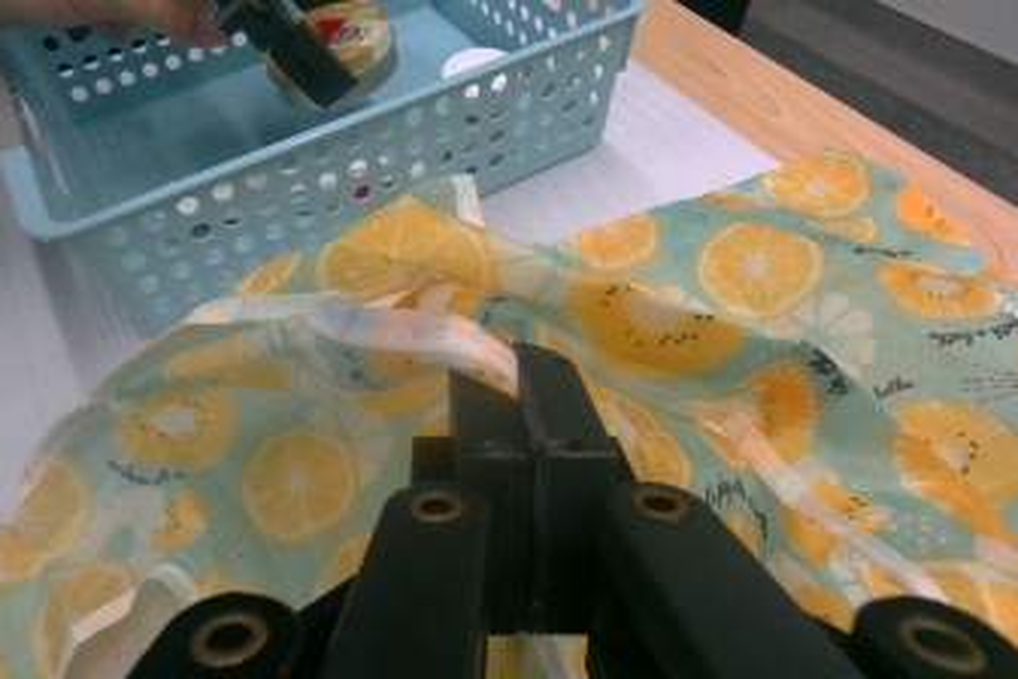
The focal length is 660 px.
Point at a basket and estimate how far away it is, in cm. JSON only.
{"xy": [186, 150], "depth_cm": 39.1}
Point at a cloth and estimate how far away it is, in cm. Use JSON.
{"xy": [883, 368], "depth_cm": 26.8}
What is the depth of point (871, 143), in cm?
39.2
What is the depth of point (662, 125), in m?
0.38
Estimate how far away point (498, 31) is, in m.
0.42
